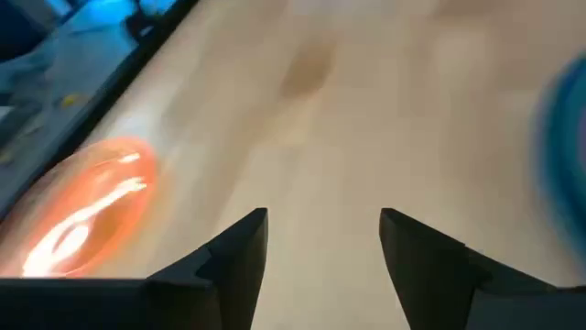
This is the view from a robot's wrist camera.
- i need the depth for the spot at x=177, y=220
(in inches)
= 9.8
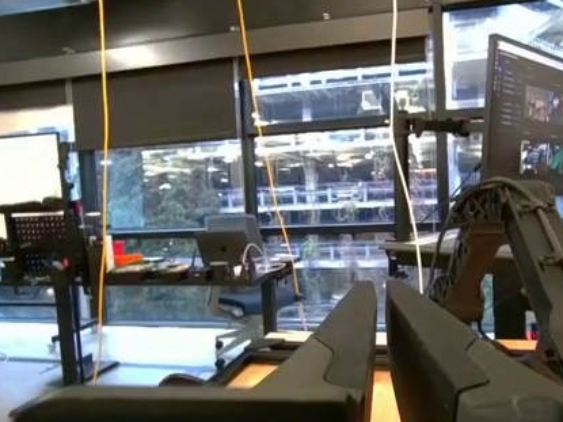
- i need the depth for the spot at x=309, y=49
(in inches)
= 122.6
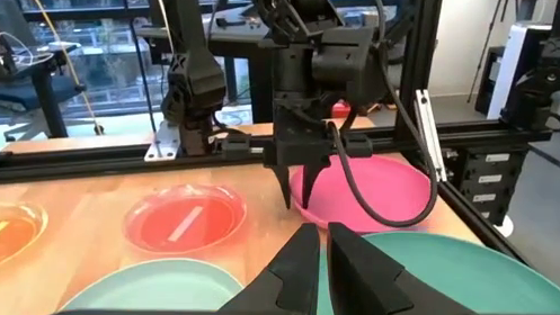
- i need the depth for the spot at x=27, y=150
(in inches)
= 25.8
